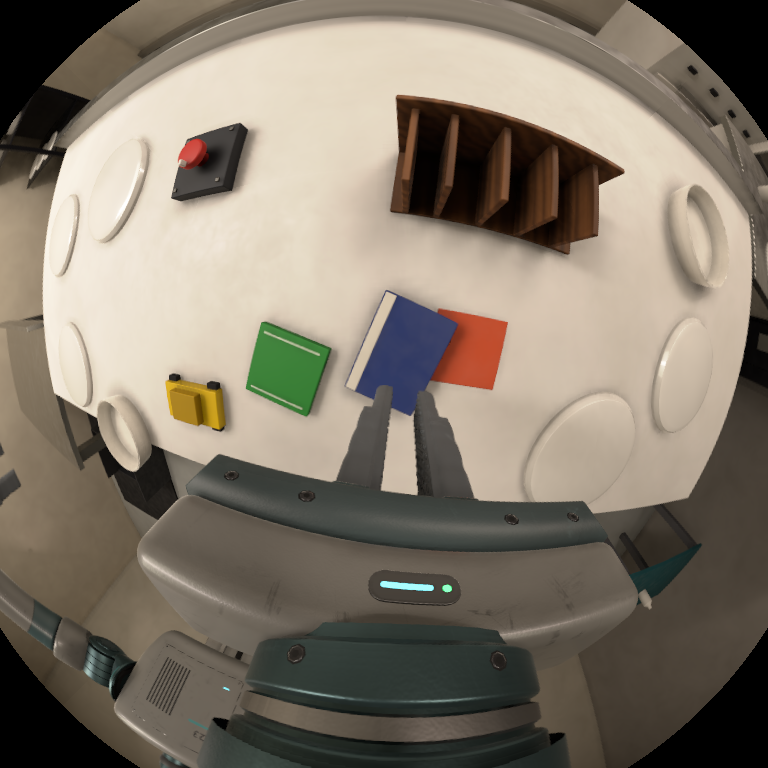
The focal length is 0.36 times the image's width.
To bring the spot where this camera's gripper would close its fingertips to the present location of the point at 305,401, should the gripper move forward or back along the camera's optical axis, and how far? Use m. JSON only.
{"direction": "forward", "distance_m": 0.179}

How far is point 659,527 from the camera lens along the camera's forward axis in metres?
1.424

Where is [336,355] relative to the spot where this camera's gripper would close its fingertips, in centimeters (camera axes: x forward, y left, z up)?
(17.0, 8.1, 5.4)

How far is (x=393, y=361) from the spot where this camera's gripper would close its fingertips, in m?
0.149

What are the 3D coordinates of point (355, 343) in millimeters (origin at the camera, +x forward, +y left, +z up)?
(370, 39, 55)

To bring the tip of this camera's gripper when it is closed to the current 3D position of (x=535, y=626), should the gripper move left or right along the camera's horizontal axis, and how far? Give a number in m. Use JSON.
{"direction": "right", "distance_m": 0.016}

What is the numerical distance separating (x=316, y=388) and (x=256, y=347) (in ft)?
0.355

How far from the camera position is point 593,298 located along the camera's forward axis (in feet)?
1.045

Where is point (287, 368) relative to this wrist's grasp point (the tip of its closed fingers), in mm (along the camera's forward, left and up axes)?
(165, 152, 37)

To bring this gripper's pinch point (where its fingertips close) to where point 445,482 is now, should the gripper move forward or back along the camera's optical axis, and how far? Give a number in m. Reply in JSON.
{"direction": "back", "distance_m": 0.109}

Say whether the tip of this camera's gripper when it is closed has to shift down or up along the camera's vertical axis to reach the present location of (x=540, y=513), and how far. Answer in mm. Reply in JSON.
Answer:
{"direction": "down", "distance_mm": 26}

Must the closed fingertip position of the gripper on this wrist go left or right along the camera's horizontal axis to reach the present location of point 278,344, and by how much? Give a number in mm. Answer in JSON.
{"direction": "left", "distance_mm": 163}

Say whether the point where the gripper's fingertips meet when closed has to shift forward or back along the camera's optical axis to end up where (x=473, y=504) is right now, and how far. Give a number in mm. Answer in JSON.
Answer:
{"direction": "back", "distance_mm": 134}

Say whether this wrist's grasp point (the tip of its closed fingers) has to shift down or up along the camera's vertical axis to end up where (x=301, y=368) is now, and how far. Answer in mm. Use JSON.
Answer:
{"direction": "up", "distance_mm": 36}

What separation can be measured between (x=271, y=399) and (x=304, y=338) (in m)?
0.109

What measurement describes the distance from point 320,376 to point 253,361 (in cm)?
10.7

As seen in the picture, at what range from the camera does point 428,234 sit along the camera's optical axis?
317mm

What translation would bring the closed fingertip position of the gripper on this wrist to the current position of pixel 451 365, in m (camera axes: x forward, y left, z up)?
(0.160, -0.078, 0.040)

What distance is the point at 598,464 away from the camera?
0.381 metres

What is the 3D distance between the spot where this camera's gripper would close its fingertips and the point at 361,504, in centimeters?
14.1
